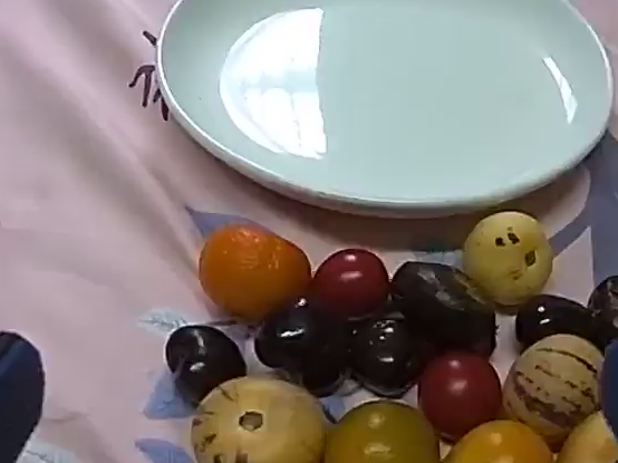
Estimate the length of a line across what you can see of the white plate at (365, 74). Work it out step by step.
Real span ≈ 25.0 cm
Edge pixels: (159, 65), (610, 86)
Span in pixels = sqrt((610 - 159)^2 + (86 - 65)^2) = 451 px
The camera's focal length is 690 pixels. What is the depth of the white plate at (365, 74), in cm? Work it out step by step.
Distance = focal length * real span / span in pixels = 690 * 25.0 / 451 = 38.2 cm
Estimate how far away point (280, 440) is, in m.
0.211
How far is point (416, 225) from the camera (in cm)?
31.9
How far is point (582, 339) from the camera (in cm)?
23.1
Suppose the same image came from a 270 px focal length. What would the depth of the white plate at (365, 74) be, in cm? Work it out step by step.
Distance = focal length * real span / span in pixels = 270 * 25.0 / 451 = 15.0 cm
